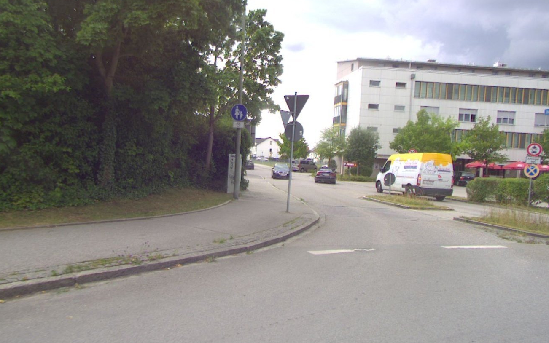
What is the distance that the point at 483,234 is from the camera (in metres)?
10.5

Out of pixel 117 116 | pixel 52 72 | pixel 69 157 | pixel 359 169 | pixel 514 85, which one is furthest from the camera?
pixel 514 85

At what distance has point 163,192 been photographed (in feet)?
43.8

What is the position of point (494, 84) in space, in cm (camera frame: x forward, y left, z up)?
(5722, -2798, 1069)

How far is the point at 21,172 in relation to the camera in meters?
8.37

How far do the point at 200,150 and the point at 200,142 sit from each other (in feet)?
1.39

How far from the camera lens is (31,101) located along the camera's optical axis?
805 centimetres

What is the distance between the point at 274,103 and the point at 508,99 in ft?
169

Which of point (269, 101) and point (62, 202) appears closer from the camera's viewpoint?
point (62, 202)

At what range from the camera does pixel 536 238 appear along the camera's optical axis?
33.1ft

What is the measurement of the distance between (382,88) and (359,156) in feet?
44.1

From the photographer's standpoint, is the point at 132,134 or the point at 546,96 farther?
the point at 546,96

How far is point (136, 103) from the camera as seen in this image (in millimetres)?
9811

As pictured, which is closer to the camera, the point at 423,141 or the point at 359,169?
the point at 423,141

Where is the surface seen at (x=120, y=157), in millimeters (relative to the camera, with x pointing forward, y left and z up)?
(10905, 4155, 363)

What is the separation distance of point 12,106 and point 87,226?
2.82 metres

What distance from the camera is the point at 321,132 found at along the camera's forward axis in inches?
2176

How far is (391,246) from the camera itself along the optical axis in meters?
8.22

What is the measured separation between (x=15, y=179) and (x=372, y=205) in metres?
12.7

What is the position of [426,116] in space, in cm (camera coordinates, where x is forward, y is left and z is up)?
(4551, -1564, 544)

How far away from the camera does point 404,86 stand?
5493 centimetres

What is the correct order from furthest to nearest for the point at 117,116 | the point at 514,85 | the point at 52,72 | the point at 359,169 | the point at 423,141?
the point at 514,85 > the point at 359,169 > the point at 423,141 > the point at 117,116 > the point at 52,72

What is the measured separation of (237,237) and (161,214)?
2.60 metres
